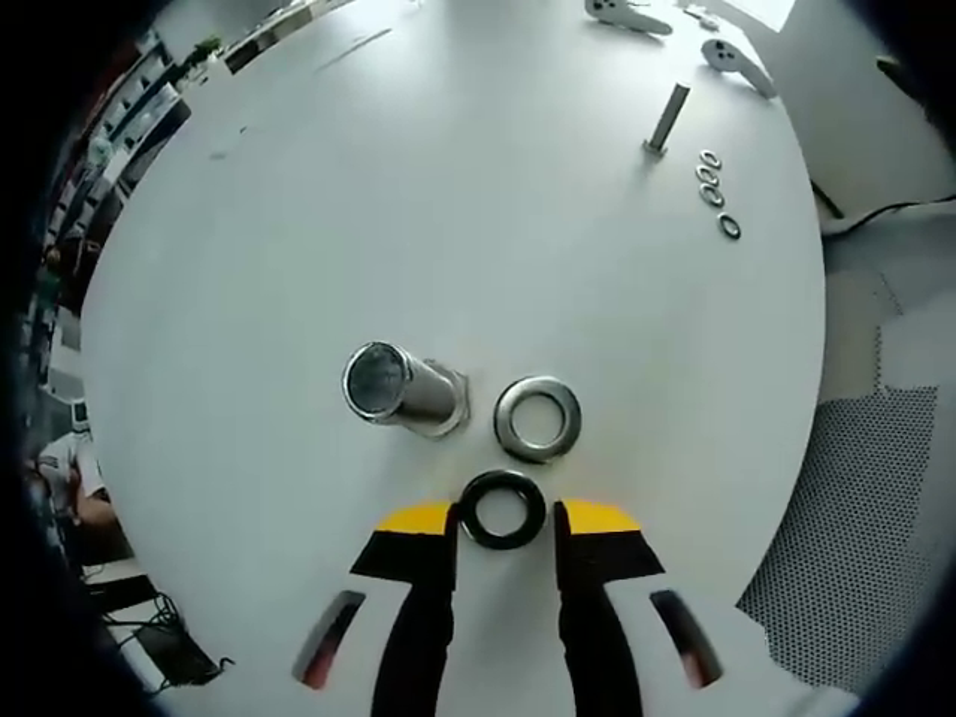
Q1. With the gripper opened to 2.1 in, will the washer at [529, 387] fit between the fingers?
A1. Yes

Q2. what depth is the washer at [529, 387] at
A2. About 5 in from the camera.

